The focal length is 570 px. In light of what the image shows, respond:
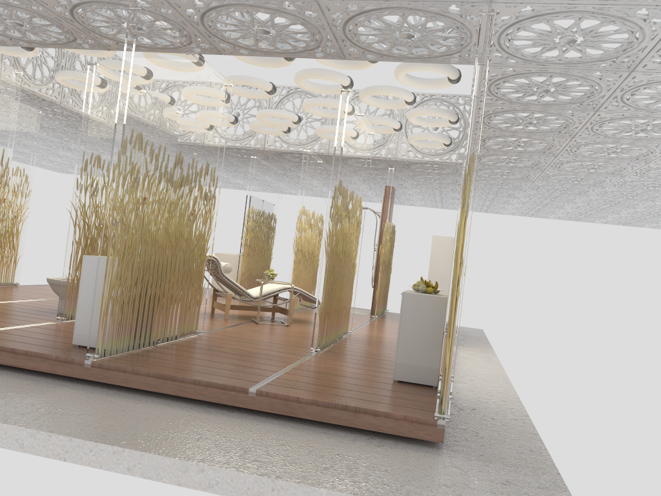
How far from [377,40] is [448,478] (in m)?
3.47

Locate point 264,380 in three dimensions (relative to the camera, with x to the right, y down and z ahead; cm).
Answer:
(-47, 96, 414)

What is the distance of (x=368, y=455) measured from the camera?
3.27 meters

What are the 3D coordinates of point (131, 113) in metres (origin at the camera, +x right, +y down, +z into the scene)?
(-1.46, -0.99, 4.21)

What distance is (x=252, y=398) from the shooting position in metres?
3.78

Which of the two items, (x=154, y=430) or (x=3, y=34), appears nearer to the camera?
(x=154, y=430)

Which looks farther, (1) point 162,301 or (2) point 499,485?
(1) point 162,301

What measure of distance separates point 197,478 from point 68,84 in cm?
730

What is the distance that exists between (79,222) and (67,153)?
32.2 ft

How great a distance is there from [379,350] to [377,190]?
346 inches

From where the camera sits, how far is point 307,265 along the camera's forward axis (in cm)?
978

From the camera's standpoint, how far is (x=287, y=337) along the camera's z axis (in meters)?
6.39

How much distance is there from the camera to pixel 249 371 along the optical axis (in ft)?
14.4

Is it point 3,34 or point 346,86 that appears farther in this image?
point 346,86

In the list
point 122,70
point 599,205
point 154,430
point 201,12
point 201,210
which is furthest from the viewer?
point 599,205

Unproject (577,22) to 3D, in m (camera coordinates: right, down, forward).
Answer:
(1.75, -1.60, 4.06)

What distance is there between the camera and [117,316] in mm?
4318

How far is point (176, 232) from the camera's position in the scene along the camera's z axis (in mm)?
5087

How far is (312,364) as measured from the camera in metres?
4.95

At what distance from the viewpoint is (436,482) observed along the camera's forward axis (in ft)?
9.78

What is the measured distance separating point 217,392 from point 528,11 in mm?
3391

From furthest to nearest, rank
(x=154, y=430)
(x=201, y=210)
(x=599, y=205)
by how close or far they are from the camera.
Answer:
1. (x=599, y=205)
2. (x=201, y=210)
3. (x=154, y=430)

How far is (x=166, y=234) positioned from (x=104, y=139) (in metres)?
1.74
